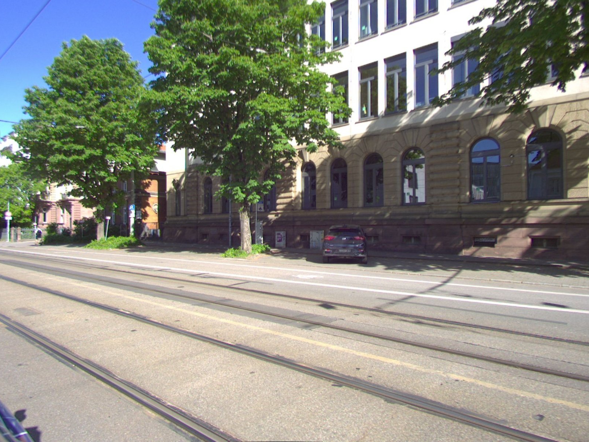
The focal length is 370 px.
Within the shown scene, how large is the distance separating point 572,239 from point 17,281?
19294 millimetres

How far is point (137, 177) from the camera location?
105 ft

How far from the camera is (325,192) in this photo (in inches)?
877

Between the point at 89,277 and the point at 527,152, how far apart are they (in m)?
17.7

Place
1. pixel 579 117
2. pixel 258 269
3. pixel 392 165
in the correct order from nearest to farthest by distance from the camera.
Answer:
pixel 258 269 < pixel 579 117 < pixel 392 165

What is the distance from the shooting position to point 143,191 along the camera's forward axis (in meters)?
38.4

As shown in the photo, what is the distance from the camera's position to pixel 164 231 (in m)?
40.1

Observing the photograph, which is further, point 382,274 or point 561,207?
point 561,207

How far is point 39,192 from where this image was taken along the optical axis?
152 ft

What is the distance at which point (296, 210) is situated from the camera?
23.6m

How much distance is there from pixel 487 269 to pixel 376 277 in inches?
172

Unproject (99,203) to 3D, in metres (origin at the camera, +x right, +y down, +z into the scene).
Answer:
(-15.08, -1.33, 27.87)

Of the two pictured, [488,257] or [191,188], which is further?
[191,188]

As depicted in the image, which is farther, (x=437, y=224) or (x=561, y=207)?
(x=437, y=224)

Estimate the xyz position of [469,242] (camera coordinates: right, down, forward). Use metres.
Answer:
(8.01, 0.96, 17.12)

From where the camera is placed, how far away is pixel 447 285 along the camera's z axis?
9.57 m

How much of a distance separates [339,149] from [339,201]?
424 cm

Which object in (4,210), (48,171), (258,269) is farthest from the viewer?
(4,210)

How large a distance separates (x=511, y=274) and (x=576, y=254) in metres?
5.73

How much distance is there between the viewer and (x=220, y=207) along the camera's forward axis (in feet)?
93.3

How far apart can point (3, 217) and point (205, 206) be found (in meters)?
31.8

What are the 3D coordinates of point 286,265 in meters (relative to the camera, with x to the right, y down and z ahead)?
(-0.33, 1.72, 14.75)

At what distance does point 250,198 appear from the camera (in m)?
18.0
